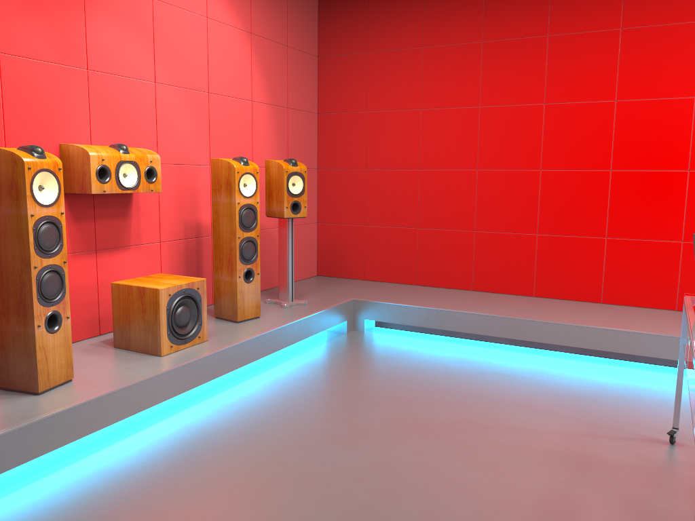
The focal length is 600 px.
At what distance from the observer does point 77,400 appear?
2.50 metres

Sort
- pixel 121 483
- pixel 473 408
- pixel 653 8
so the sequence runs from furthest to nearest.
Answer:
pixel 653 8 → pixel 473 408 → pixel 121 483

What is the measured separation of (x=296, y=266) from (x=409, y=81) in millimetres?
1861

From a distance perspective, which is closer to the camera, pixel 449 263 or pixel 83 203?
pixel 83 203

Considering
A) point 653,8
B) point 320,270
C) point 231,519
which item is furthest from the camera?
point 320,270

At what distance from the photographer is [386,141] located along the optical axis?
5.22 m

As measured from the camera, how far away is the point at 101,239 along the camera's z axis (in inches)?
137

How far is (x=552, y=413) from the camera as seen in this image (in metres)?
3.07

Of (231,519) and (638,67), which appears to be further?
(638,67)

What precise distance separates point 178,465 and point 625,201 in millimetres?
3578

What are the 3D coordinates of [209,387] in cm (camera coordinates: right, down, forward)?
(-78, 72, 339)

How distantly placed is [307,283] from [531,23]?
108 inches

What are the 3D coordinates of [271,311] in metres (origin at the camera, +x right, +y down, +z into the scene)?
(-0.53, 0.35, 4.20)

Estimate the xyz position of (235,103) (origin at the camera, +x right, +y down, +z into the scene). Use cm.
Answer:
(-83, -116, 444)

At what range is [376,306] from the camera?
456 cm

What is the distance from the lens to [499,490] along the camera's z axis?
2307 mm

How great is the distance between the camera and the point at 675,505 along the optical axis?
222cm

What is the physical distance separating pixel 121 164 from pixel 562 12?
333cm

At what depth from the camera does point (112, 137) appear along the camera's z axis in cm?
348

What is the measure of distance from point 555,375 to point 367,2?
345cm

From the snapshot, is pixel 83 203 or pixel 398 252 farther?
pixel 398 252

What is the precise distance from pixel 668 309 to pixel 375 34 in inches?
126

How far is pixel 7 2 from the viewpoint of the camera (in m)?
2.88
